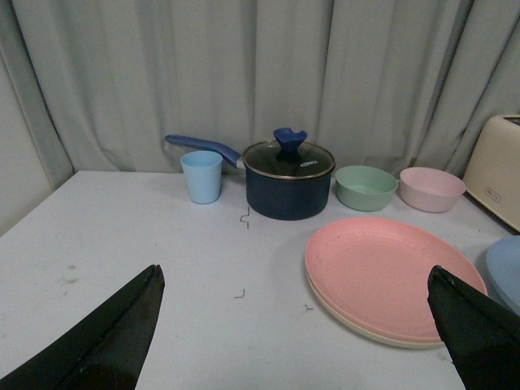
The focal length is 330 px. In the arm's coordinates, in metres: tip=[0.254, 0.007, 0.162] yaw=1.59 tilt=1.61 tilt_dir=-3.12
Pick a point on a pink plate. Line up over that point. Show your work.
Pink plate: at (392, 272)
Going straight down, the gripper lands: below the image
Offset right in the image ≈ 0.185 m
Offset up in the image ≈ 0.276 m
Image right, in the arm's axes = (cos(yaw), sin(yaw)) = (cos(1.59), sin(1.59)) = (-0.019, 1.000)
Image up, in the arm's axes = (-sin(yaw), cos(yaw)) = (-1.000, -0.019)
Move = offset right × image right + offset up × image up = 0.185 × (-0.019, 1.000) + 0.276 × (-1.000, -0.019) = (-0.280, 0.180) m
Goal = tip + move = (0.254, 0.007) + (-0.280, 0.180) = (-0.026, 0.187) m
Distance to move = √((-0.280)² + 0.180²) = 0.333 m
Lined up before moving (within 0.02 m)? 0.333 ≥ 0.02, so no
